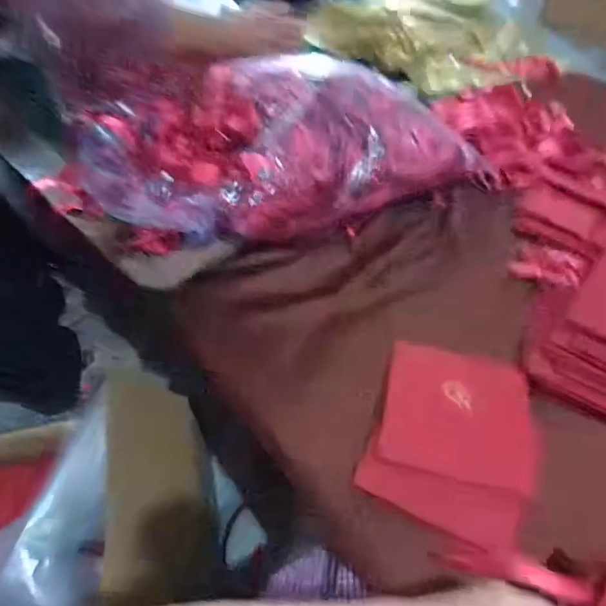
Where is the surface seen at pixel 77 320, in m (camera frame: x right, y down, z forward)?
(-0.528, 0.042, 1.114)

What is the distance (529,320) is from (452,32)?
2.486 feet

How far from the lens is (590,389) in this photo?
1.553 feet

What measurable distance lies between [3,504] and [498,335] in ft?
2.91

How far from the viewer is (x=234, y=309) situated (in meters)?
0.60

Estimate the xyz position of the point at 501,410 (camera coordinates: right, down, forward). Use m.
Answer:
(0.195, 0.106, 0.465)

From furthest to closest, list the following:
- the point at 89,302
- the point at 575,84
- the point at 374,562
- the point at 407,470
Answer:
the point at 89,302 → the point at 575,84 → the point at 374,562 → the point at 407,470

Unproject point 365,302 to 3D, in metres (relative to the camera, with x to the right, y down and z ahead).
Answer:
(0.082, -0.001, 0.621)

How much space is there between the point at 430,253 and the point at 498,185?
189mm

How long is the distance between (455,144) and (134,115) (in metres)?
0.45

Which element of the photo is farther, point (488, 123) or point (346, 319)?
point (488, 123)

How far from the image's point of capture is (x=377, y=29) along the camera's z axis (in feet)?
3.23

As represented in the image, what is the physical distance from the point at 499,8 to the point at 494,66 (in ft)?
1.29

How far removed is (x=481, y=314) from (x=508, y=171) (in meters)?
0.26

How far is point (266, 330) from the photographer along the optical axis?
1.981 feet

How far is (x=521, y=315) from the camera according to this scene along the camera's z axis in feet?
1.84

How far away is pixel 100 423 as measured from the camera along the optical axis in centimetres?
59.9

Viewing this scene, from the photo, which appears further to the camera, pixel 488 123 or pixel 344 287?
pixel 488 123

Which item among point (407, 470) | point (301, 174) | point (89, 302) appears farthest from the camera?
point (89, 302)

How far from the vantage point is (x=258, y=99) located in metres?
0.61

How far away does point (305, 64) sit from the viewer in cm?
63.5

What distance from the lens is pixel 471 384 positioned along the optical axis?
0.49 m

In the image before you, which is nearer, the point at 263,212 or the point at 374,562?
the point at 374,562
